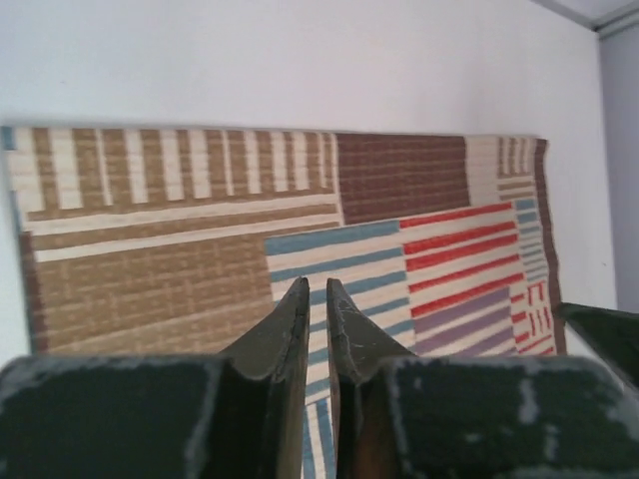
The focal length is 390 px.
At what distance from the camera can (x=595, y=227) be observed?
615mm

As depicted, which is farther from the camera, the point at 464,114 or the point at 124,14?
the point at 464,114

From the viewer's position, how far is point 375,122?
15.54 inches

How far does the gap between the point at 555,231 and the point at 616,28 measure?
405 millimetres

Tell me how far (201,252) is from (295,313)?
21.2 cm

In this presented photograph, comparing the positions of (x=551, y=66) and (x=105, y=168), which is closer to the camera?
(x=105, y=168)

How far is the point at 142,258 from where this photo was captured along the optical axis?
278 millimetres

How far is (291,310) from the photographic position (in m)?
0.109

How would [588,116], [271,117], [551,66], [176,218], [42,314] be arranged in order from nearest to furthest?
[42,314]
[176,218]
[271,117]
[551,66]
[588,116]

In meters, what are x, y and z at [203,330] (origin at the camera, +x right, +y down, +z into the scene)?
(-0.092, 0.070, 0.297)

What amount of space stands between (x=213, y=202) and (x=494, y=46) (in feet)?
1.417

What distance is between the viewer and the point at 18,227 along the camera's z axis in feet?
0.794

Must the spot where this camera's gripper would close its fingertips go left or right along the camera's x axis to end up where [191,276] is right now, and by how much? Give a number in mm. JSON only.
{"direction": "left", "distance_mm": 97}

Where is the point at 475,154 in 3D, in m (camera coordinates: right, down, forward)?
(0.186, -0.105, 0.471)

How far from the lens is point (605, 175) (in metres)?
0.644

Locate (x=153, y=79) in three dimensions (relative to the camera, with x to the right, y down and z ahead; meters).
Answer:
(-0.126, -0.120, 0.288)

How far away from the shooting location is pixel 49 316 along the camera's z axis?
0.813 feet

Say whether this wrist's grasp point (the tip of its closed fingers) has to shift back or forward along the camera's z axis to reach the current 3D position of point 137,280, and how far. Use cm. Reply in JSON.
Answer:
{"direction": "forward", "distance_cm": 12.6}

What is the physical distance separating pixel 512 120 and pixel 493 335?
28.4 centimetres

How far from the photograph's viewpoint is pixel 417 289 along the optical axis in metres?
0.411

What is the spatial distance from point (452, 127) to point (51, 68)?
1.272 feet

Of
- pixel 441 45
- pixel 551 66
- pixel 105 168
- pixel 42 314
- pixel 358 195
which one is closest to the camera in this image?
pixel 42 314

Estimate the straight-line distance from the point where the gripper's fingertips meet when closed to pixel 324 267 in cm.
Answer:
20.6

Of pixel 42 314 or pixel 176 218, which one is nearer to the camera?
pixel 42 314

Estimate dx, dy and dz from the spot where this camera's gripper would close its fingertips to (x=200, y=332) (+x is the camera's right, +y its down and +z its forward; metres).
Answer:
(-0.091, 0.052, 0.147)

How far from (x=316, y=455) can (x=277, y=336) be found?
0.990 feet

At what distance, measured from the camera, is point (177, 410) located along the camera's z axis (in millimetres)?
32
